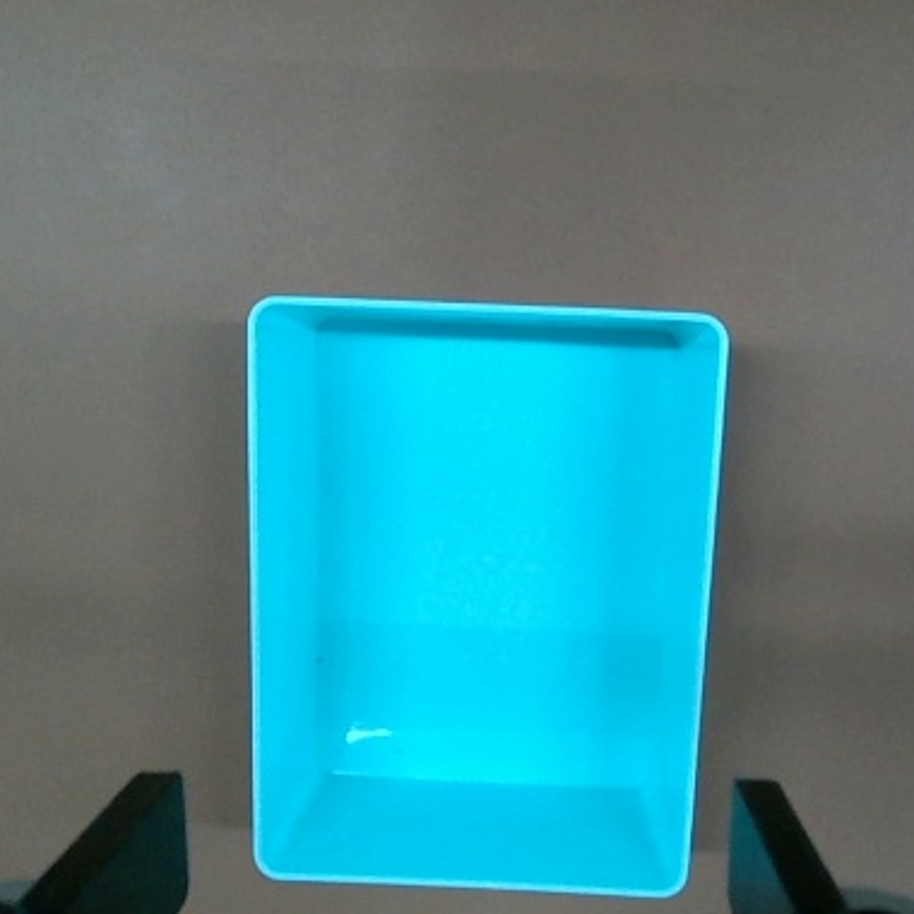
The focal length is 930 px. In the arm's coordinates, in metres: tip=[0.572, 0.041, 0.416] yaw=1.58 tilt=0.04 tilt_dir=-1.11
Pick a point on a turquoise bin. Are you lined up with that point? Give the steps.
Turquoise bin: at (487, 479)
Spot straight below the gripper: (526, 472)
Error right in the picture ≈ -0.024 m
Error up in the picture ≈ -0.005 m
Picture right, in the arm's axes = (cos(yaw), sin(yaw)) = (cos(1.58), sin(1.58)) = (-0.009, 1.000)
Picture up, in the arm's axes = (-sin(yaw), cos(yaw)) = (-1.000, -0.009)
Move = error right × picture right + error up × picture up = -0.024 × (-0.009, 1.000) + (-0.005) × (-1.000, -0.009) = (0.005, -0.024) m
Goal = tip + move = (0.572, 0.041) + (0.005, -0.024) = (0.577, 0.017) m
Length of the move = √(0.005² + (-0.024)²) = 0.025 m
Lined up (within 0.02 m)? 0.025 ≥ 0.02, so no
